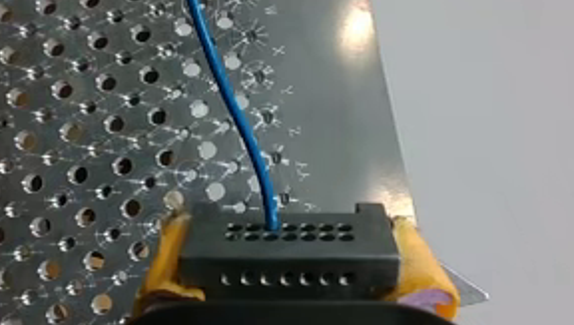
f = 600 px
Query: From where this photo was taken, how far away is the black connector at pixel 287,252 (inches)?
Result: The depth is 4.4in.
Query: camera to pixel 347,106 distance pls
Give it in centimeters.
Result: 29.2cm, roughly.
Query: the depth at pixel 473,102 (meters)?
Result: I'd say 0.304m.
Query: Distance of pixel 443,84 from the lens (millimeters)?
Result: Somewhere near 303mm.
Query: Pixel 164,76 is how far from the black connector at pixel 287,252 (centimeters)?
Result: Just about 18.9cm.
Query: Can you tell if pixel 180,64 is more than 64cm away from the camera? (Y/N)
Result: N
